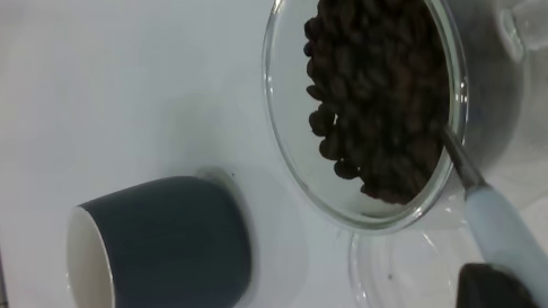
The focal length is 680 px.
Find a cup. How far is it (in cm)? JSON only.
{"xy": [159, 251], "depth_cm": 36.6}
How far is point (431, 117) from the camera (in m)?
0.198
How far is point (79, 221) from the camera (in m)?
0.396
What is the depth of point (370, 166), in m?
0.222
